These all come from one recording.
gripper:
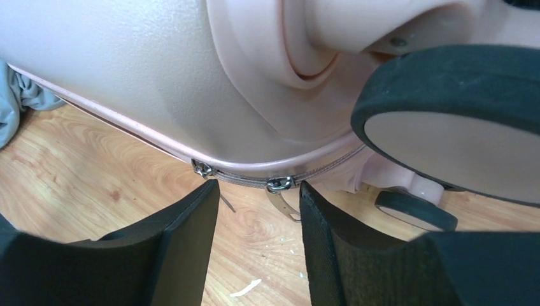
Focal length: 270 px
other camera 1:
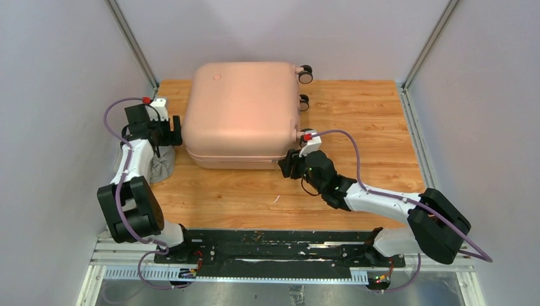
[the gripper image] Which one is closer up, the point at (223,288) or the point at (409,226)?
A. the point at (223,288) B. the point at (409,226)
B.

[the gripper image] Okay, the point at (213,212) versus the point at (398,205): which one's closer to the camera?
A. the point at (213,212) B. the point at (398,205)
A.

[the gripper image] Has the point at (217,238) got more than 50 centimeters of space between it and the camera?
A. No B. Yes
A.

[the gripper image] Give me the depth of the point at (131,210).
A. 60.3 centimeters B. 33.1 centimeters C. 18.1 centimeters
B.

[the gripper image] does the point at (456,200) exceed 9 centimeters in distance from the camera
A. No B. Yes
B.

